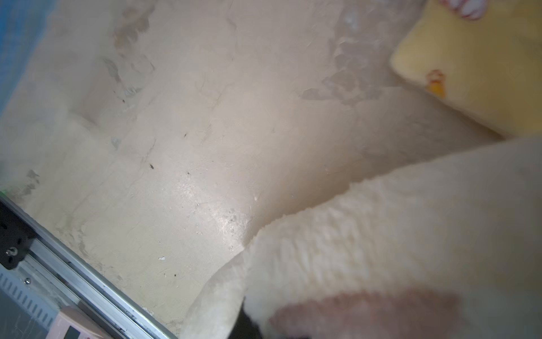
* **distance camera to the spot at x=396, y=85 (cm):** 22.4
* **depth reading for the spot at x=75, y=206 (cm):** 28.8
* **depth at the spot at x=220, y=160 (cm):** 25.6
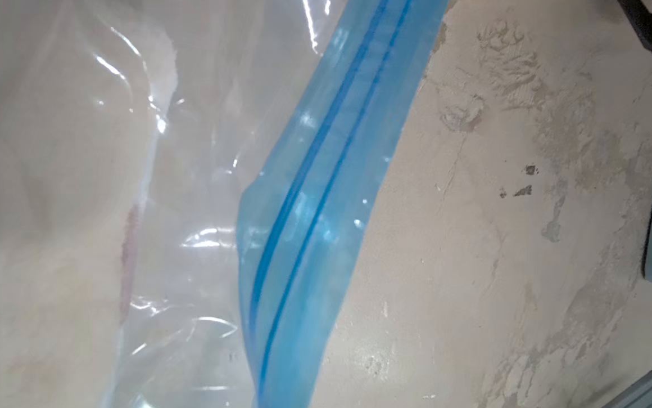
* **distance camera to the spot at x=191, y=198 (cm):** 19.2
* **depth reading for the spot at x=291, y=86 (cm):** 21.7
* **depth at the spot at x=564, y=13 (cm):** 34.6
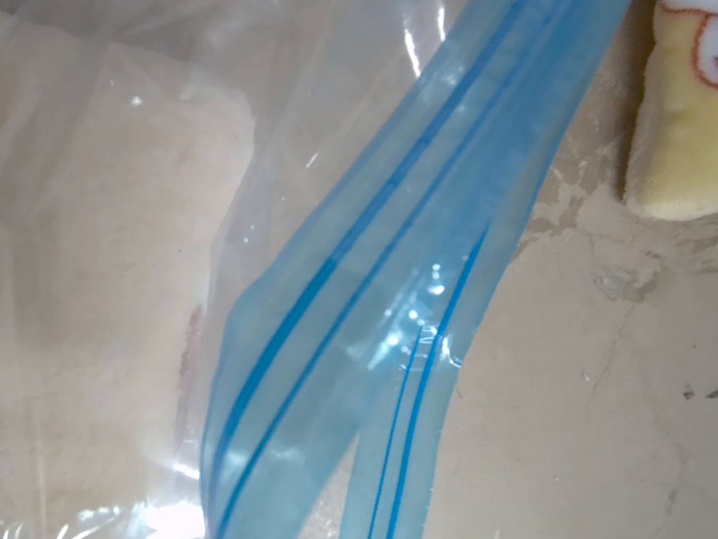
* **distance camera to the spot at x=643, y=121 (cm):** 29.6
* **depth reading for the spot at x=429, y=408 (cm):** 25.2
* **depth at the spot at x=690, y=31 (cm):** 28.8
